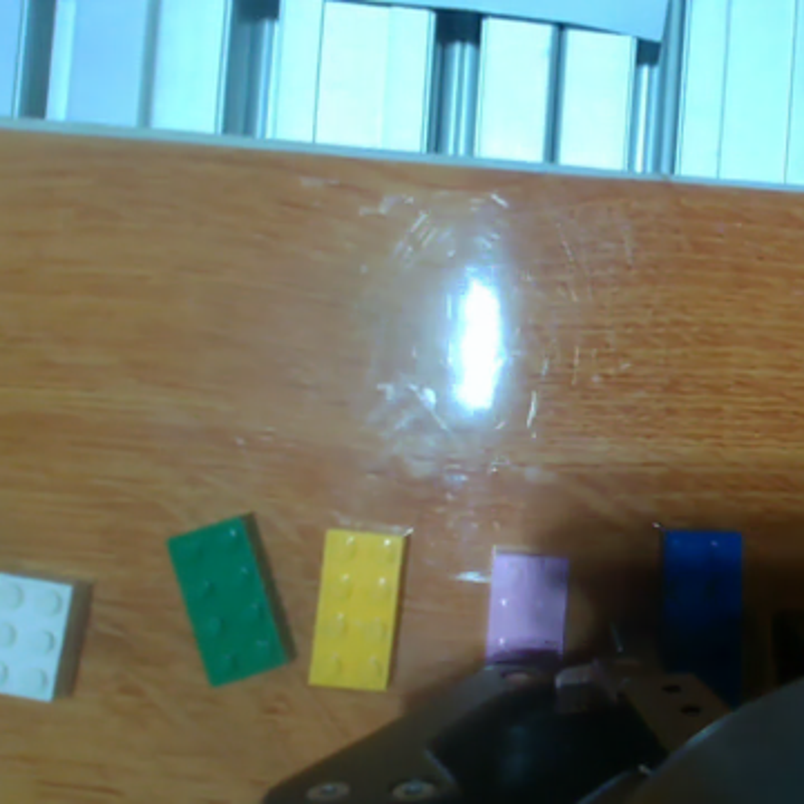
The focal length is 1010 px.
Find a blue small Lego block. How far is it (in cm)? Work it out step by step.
Location: (702, 590)
Opposite edges: (662, 616), (740, 618)
Size in the image = √((740 − 662)² + (618 − 616)²) = 78 px
True size ≈ 1.6 cm
Distance = focal length × true size / size in the image = 1010 × 1.6 / 78 = 20.7 cm
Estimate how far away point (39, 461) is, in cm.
21.7
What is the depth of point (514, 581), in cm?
20.7
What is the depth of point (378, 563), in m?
0.208
